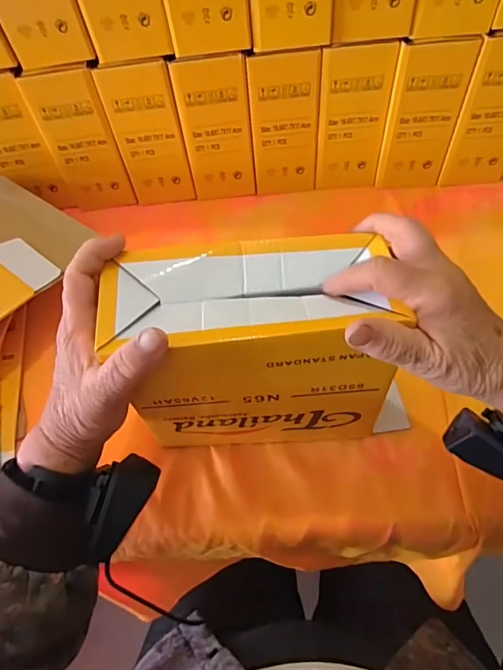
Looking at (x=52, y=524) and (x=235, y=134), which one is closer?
(x=52, y=524)

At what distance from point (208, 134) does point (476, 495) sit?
1.551 feet

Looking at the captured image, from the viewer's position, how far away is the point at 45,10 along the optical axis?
0.435m

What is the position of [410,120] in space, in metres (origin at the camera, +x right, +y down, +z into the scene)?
(0.188, -0.252, 0.531)

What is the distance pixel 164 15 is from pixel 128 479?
0.433m

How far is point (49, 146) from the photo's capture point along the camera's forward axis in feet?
1.777

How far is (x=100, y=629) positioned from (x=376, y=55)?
3.469 feet

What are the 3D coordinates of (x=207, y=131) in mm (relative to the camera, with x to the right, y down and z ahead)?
(-52, -243, 537)

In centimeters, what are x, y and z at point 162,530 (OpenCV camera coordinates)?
(-7.4, 16.2, 37.3)

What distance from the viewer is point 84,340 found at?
27.5 centimetres

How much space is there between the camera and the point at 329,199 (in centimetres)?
59.8

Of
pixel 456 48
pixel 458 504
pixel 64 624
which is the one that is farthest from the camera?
pixel 456 48

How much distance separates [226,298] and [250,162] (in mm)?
344

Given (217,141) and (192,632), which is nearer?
(192,632)

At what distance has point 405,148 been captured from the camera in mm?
560

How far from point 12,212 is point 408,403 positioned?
481mm

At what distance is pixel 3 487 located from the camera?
0.905 feet

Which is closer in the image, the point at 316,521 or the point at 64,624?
the point at 64,624

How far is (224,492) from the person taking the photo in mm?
383

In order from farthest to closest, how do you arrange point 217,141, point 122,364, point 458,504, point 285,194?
point 285,194 > point 217,141 > point 458,504 > point 122,364

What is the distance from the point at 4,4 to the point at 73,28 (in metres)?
0.062

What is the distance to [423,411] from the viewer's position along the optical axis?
40.5 cm

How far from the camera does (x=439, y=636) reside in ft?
1.451
